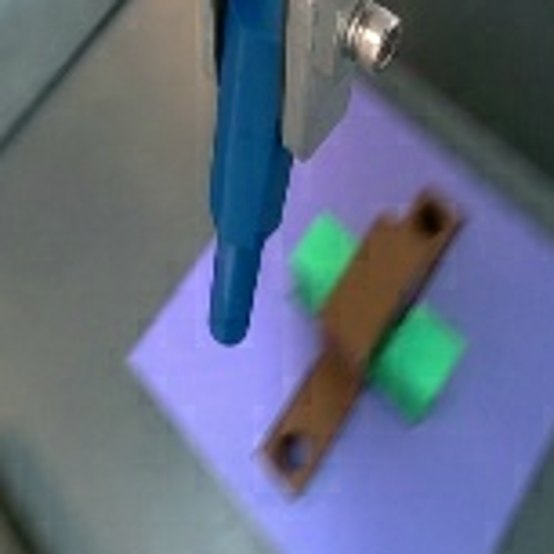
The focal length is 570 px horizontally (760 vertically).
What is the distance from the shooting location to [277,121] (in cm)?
14.0

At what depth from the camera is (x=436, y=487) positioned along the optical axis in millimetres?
357

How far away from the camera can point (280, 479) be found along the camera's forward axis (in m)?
0.358

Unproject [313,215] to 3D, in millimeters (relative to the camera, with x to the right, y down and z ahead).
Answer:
(26, -34, 409)

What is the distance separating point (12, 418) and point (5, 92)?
0.736 feet

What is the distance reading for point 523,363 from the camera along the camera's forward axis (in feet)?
1.217

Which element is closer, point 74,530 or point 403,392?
point 403,392

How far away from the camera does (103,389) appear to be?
1.459 ft

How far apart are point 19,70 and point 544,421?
47.8cm

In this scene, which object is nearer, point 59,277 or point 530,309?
point 530,309

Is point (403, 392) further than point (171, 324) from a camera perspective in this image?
No

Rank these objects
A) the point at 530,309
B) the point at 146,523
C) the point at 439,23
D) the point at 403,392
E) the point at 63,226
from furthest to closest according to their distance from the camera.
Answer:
1. the point at 63,226
2. the point at 439,23
3. the point at 146,523
4. the point at 530,309
5. the point at 403,392

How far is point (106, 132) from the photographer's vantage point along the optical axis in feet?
1.657

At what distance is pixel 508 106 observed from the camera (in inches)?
17.45

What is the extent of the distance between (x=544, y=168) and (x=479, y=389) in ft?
0.533

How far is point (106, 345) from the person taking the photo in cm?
45.3

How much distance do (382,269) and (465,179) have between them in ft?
0.438

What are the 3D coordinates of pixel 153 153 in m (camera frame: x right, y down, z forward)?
(-0.110, -0.083, 0.495)

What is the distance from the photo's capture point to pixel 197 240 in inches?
18.51

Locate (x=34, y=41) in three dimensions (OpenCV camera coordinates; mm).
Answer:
(-229, -166, 507)

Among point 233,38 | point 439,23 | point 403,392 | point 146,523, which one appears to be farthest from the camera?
point 439,23

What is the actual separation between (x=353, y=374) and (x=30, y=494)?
254mm

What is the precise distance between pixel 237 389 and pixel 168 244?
13.4 cm
